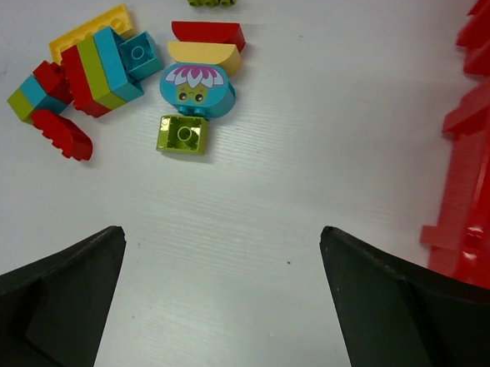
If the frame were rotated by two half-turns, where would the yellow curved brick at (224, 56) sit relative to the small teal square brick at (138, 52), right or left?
Right
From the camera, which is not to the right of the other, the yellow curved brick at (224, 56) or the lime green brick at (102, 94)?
The lime green brick
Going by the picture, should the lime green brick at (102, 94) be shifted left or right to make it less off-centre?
Right
